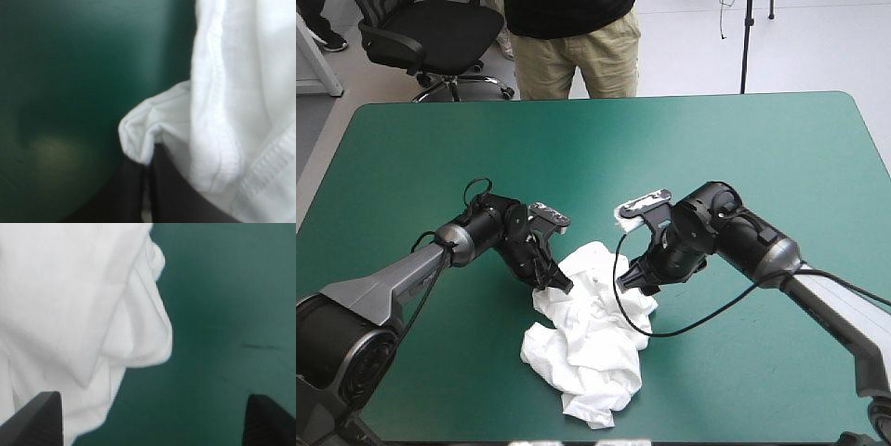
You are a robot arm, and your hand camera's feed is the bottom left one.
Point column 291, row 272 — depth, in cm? approximately 21.6 centimetres
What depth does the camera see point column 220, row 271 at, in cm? approximately 21.8 centimetres
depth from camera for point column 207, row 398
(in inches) approximately 9.1 inches
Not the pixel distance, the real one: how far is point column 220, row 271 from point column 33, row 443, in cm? approximately 15.0 centimetres
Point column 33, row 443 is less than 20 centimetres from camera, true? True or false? true
